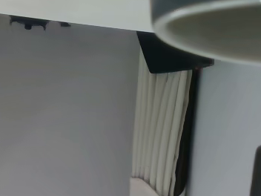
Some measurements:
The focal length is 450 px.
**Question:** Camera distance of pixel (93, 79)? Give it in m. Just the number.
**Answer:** 1.43

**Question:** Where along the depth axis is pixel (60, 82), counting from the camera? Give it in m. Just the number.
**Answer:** 1.42

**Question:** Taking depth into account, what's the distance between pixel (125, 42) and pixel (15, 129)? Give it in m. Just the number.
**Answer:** 0.44

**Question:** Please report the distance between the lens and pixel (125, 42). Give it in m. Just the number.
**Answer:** 1.45

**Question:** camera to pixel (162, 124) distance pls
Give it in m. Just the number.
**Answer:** 1.23

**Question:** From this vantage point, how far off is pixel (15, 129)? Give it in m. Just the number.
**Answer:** 1.40

